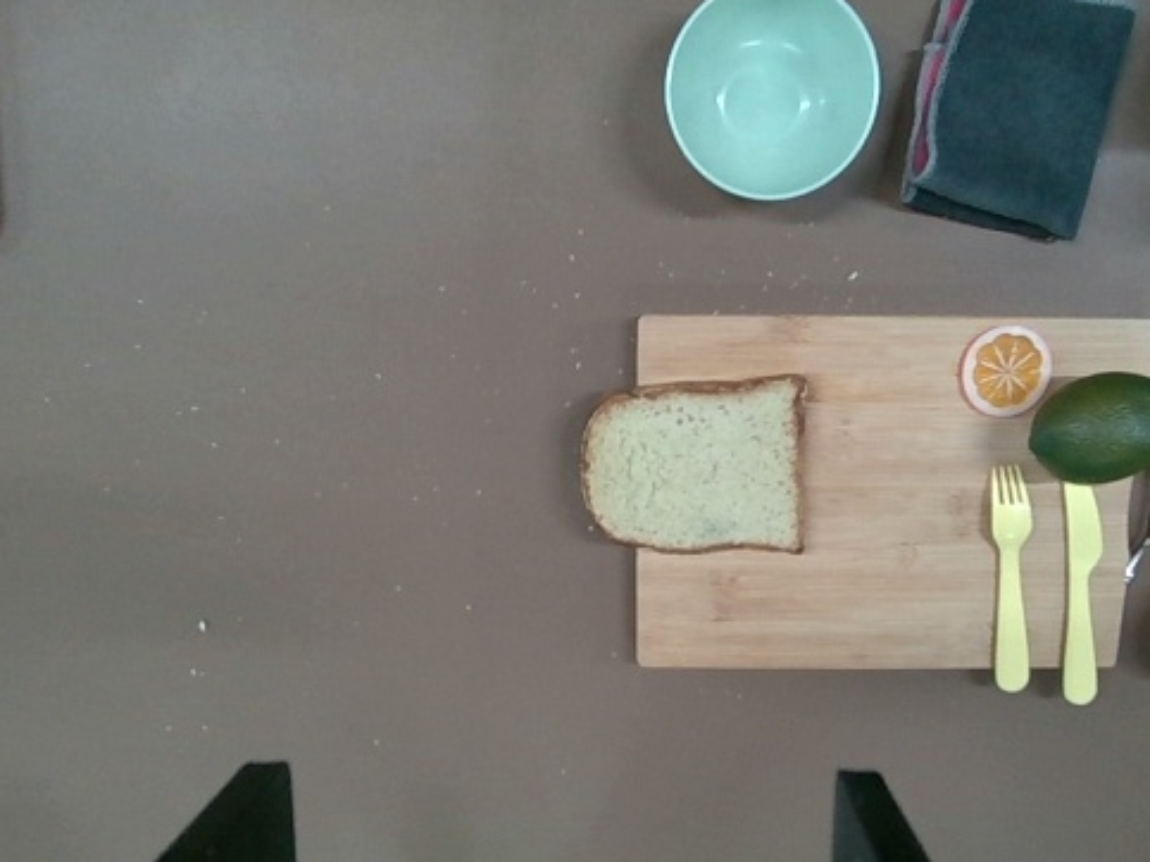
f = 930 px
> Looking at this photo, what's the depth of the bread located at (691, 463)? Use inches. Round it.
23
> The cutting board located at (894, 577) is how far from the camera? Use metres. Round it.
0.62
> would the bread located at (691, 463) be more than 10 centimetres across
yes
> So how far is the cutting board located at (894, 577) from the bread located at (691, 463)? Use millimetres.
161
